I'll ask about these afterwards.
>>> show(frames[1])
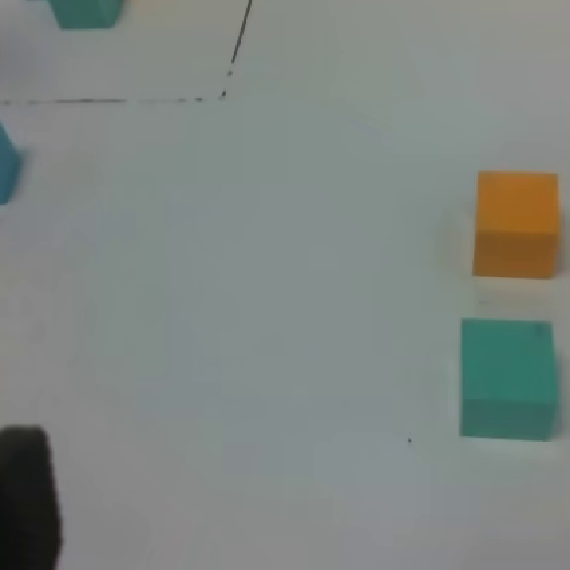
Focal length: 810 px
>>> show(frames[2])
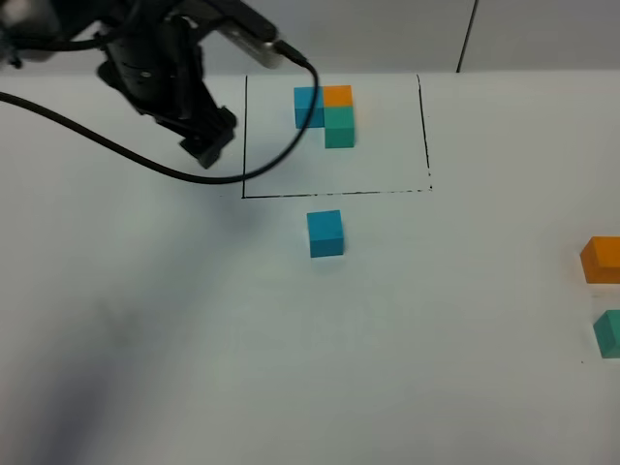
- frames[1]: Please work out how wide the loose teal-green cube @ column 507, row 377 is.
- 4.2 cm
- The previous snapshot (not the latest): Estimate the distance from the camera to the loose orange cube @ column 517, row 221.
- 40.8 cm
